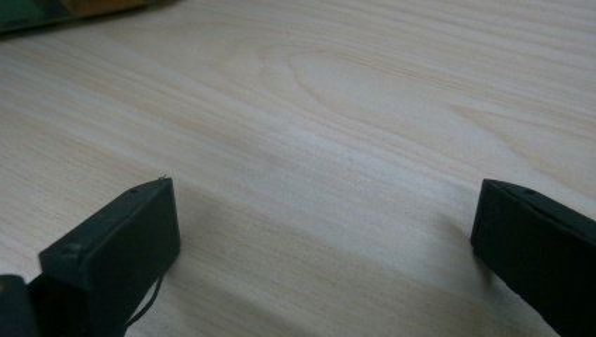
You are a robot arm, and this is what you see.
- distance from camera to the point at <416, 117>?
A: 118 mm B: 31 mm C: 61 mm
- A
- distance from camera to the point at <422, 280>?
A: 50 mm B: 91 mm C: 166 mm
- B
- distance from camera to the point at <447, 152>?
A: 111 mm B: 59 mm C: 31 mm D: 211 mm
- A
- distance from camera to the point at <557, 134>?
A: 245 mm B: 115 mm C: 523 mm
- B
- distance from camera to the point at <338, 14>?
A: 147 mm B: 89 mm
- A
- distance from camera to the point at <31, 146>?
A: 233 mm B: 113 mm
- B
- Quick one: depth of the point at <318, 287>?
A: 19 mm B: 42 mm C: 90 mm D: 9 mm
- C
